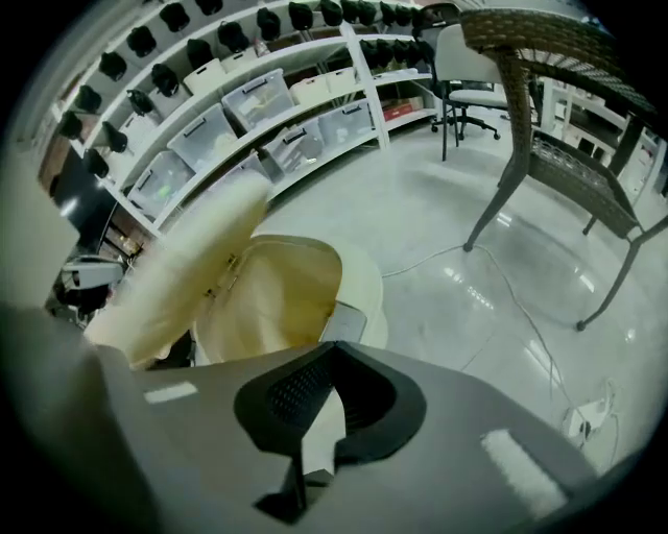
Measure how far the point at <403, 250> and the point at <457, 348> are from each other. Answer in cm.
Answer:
39.0
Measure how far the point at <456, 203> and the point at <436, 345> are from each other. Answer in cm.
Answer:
63.4
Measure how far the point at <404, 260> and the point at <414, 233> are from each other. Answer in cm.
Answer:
14.5
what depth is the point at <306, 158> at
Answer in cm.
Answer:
103.6
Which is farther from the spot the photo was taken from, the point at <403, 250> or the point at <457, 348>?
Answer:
point at <403, 250>
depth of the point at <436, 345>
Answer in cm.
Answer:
37.8
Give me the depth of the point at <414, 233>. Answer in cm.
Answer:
61.4
